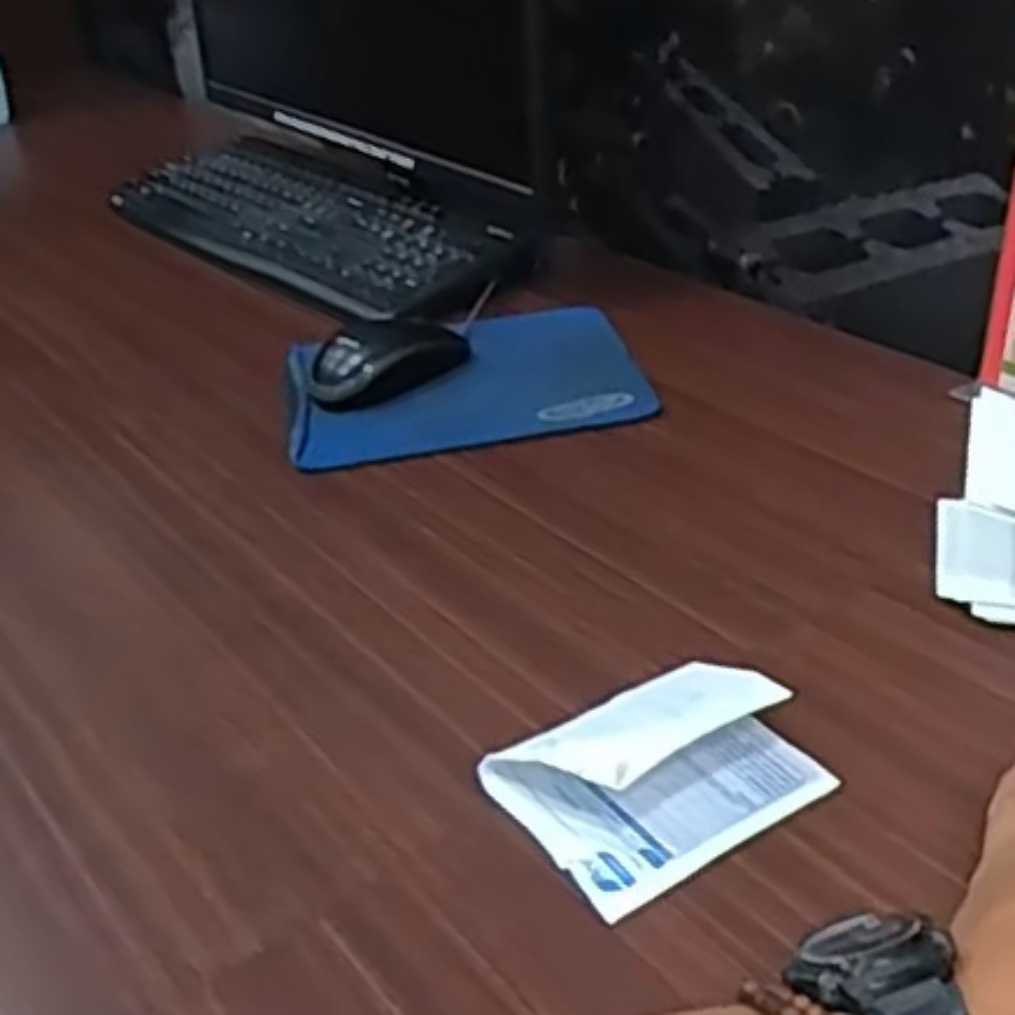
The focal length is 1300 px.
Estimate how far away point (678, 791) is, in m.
0.46
